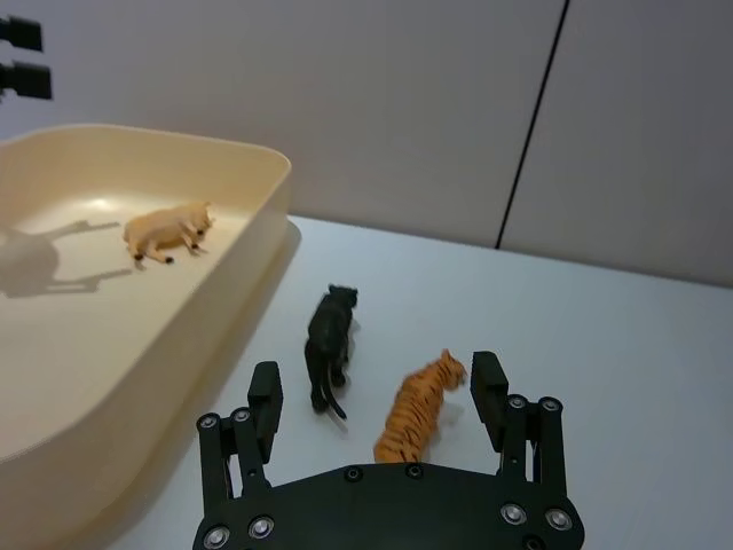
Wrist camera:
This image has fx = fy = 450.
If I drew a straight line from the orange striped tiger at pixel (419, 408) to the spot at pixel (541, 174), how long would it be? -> about 285 mm
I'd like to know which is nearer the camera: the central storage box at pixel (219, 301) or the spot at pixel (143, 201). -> the central storage box at pixel (219, 301)
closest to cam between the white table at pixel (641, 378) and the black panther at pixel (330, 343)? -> the black panther
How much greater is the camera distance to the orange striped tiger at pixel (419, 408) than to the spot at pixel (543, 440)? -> about 92 mm
